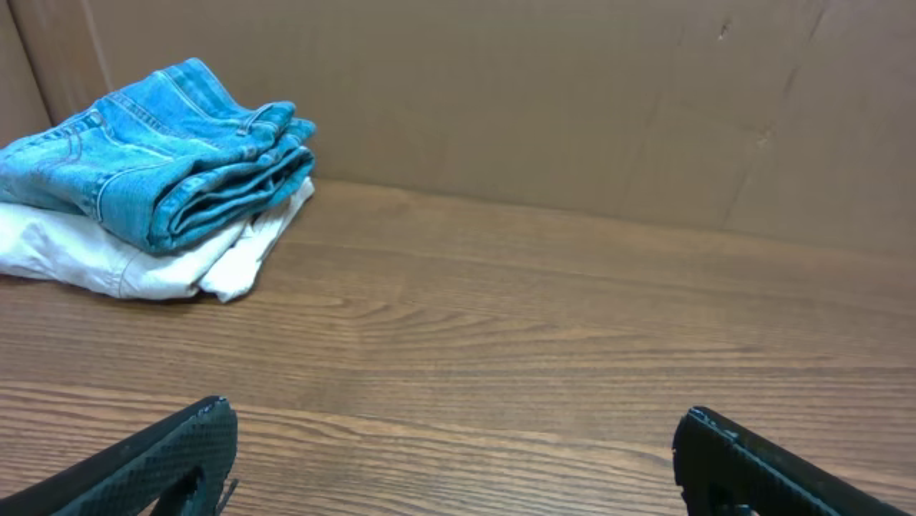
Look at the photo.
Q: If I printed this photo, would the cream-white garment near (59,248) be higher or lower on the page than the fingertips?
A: higher
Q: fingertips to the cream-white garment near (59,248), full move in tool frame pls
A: left: 304 millimeters / down: 74 millimeters / forward: 245 millimeters
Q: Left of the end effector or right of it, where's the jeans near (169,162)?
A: left
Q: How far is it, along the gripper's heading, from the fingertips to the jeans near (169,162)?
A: 270 millimeters
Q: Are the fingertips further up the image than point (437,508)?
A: yes
